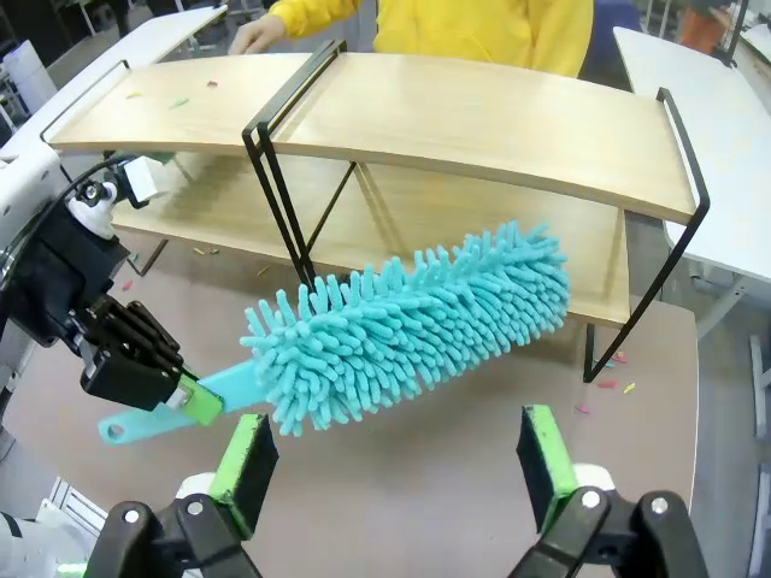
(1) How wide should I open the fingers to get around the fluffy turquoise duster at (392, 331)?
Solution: About 10.3 centimetres across.
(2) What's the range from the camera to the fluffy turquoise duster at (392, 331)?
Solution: The camera is 31.4 centimetres from the fluffy turquoise duster at (392, 331).
